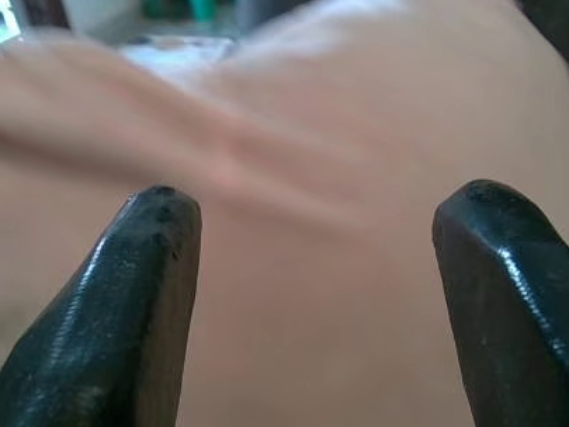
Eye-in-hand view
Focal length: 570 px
**How far away from the viewer does the spot at (433,21) sit, in centimetres?**
28.6 cm

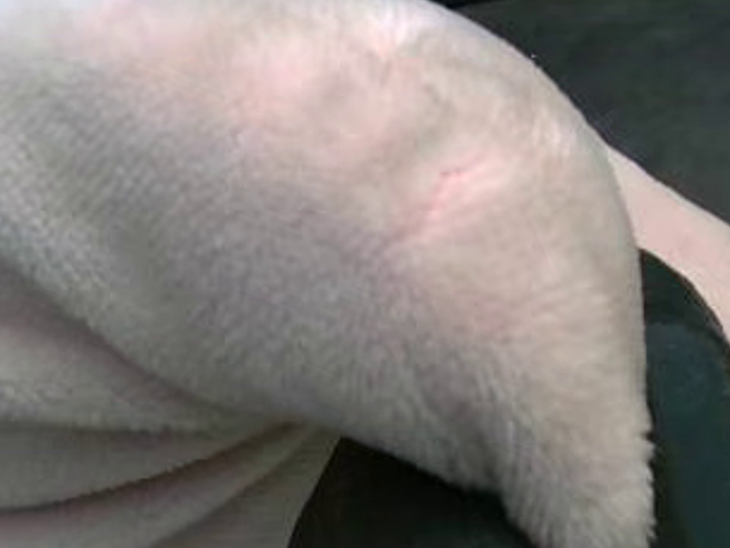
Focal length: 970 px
**How far away from the viewer does the spot at (168,314) sit, in centimetres?**
6.4 cm

